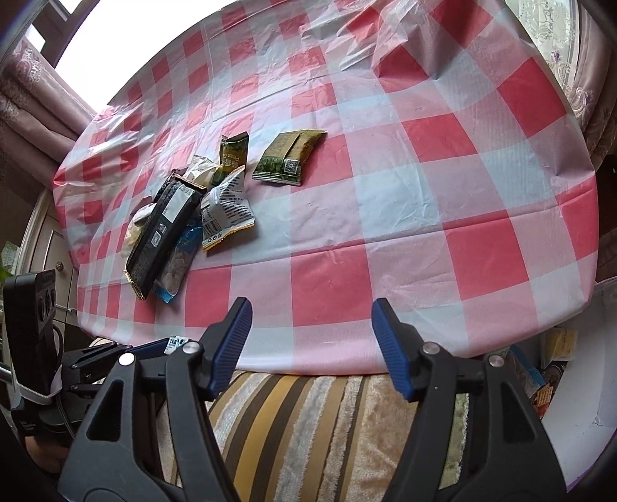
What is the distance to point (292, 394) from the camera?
0.391 ft

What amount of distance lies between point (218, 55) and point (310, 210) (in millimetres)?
432

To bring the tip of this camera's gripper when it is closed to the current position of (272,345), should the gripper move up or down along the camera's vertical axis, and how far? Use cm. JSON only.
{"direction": "down", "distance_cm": 3.8}

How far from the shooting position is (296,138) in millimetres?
212

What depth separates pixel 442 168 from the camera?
0.162 metres

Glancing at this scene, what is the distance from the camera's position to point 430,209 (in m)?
0.154

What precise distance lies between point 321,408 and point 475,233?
0.481 feet

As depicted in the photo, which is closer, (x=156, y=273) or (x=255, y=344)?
(x=255, y=344)

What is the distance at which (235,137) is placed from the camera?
224 mm

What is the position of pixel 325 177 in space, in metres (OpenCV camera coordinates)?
(0.011, -0.053, 0.198)

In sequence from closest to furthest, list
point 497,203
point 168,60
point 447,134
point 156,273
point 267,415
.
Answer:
point 267,415, point 497,203, point 447,134, point 156,273, point 168,60

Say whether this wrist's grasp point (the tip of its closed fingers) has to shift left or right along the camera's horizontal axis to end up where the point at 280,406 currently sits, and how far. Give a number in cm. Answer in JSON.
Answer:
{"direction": "left", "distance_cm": 1.9}

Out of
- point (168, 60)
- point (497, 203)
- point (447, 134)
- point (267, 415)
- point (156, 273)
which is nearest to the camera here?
point (267, 415)

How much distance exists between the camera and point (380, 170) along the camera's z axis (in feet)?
0.595

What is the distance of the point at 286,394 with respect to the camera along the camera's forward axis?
0.119 m

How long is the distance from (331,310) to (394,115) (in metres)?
0.188

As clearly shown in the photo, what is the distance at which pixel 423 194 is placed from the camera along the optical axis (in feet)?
0.524

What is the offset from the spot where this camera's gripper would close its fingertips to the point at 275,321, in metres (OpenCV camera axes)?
(-0.028, 0.022, 0.033)

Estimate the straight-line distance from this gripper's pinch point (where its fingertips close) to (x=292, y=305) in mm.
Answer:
38

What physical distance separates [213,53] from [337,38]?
0.272 meters

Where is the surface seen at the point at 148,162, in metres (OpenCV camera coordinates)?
(-0.334, -0.157, 0.381)

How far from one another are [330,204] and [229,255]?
0.098 metres

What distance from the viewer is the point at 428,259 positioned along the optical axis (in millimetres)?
142

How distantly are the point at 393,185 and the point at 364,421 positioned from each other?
0.159 metres

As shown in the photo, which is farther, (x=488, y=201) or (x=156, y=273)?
(x=156, y=273)

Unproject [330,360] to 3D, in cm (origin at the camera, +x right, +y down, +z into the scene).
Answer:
(1.2, 7.6, 13.7)

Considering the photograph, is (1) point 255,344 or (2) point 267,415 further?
(1) point 255,344
